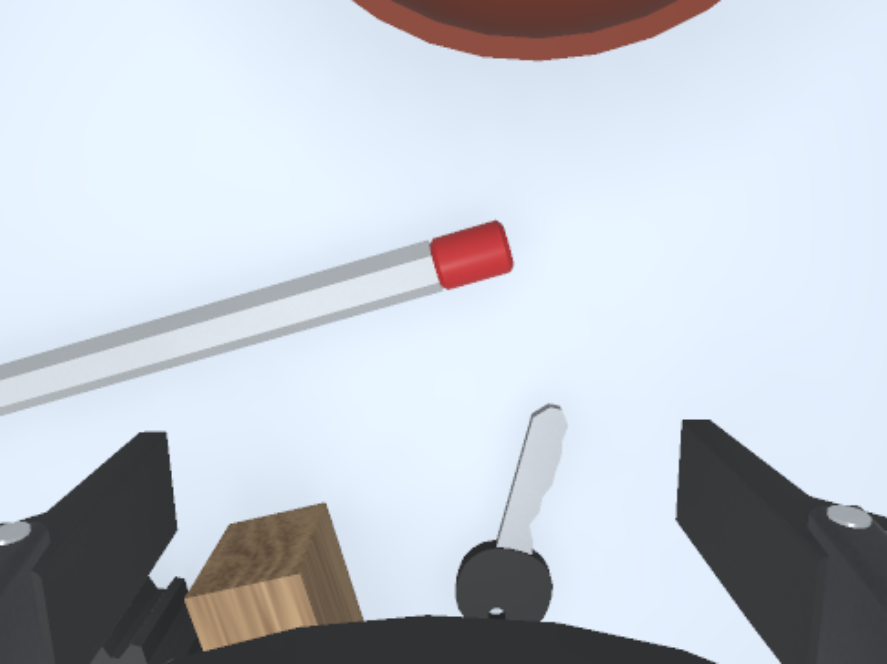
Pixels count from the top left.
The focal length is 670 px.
**What is the depth gap between the gripper fingertips and the key, along the approach direction only in centimeters?**
1.6 centimetres

**How far is the block from the fingertips, broken down into sideways, up-down and forward-back in centimeters?**
2.8 centimetres left, 1.8 centimetres down, 0.4 centimetres back

**The pencil closer than 8.4 centimetres to the fingertips? Answer yes or no.**
Yes

